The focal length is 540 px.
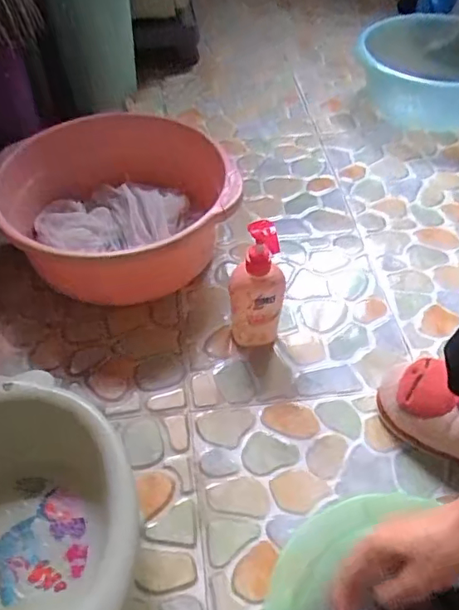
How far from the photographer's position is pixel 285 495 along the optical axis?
1.890ft

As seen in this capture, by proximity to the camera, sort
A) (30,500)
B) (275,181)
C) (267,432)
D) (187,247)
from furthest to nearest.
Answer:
1. (275,181)
2. (187,247)
3. (267,432)
4. (30,500)

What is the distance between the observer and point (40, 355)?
2.275 feet

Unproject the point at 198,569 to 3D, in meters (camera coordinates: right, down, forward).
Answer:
(-0.031, 0.266, 0.526)

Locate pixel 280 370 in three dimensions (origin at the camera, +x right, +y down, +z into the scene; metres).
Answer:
(0.066, 0.086, 0.696)

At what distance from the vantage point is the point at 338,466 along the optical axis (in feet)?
1.96

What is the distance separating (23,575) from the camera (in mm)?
517

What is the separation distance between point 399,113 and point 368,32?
0.600ft

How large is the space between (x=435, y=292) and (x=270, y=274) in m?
0.29

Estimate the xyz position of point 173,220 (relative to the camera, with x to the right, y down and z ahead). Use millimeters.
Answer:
(-83, -125, 812)

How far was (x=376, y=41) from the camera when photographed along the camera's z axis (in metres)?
1.11

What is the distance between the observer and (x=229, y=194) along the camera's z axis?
71.4 cm

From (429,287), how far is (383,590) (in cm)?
47.5

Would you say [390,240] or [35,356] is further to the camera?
[390,240]

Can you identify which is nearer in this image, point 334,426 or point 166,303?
point 334,426

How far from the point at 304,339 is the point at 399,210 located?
1.060 ft

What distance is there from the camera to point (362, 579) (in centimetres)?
43.9

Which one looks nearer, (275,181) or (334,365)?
(334,365)

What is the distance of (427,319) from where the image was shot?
2.455 feet

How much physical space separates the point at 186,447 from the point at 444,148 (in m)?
0.78

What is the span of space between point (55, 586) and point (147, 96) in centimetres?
95.4

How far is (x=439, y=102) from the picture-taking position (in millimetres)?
1070

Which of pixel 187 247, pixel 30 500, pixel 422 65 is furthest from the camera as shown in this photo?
pixel 422 65
